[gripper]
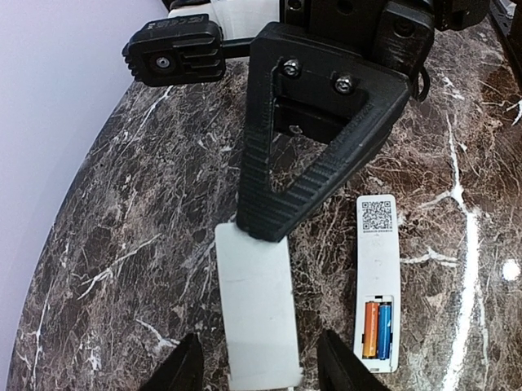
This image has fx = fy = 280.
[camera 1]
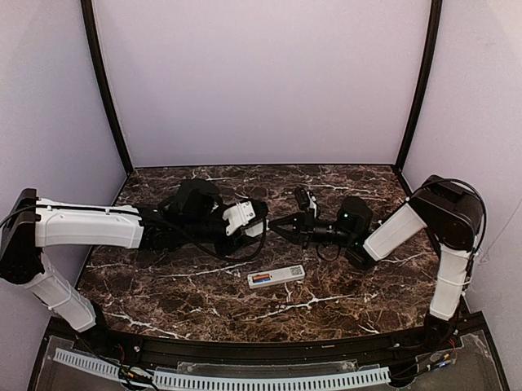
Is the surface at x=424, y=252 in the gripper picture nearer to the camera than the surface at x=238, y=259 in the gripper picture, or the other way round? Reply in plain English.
Depth-wise, of the surface at x=238, y=259 in the gripper picture and the surface at x=424, y=252 in the gripper picture, the nearer is the surface at x=238, y=259 in the gripper picture.
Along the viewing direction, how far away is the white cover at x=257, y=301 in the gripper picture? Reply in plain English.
The white cover at x=257, y=301 in the gripper picture appears at a camera distance of 87 mm.
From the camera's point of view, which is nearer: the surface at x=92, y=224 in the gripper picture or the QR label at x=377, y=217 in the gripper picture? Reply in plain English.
Of the two, the surface at x=92, y=224 in the gripper picture and the QR label at x=377, y=217 in the gripper picture, the one nearest the camera is the QR label at x=377, y=217 in the gripper picture.
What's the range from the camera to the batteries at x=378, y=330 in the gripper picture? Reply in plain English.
The picture puts the batteries at x=378, y=330 in the gripper picture at a depth of 182 mm.
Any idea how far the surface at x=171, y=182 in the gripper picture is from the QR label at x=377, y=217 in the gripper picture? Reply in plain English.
Taking depth into account, the surface at x=171, y=182 in the gripper picture and the QR label at x=377, y=217 in the gripper picture are 251 mm apart.
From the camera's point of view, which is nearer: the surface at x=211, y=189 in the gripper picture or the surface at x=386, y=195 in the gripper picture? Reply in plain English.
Of the surface at x=211, y=189 in the gripper picture and the surface at x=386, y=195 in the gripper picture, the lower depth value goes to the surface at x=386, y=195 in the gripper picture.
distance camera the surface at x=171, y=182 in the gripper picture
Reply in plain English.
The surface at x=171, y=182 in the gripper picture is at a depth of 352 mm.
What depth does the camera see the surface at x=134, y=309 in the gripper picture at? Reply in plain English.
The distance between the camera and the surface at x=134, y=309 in the gripper picture comes out to 286 mm.
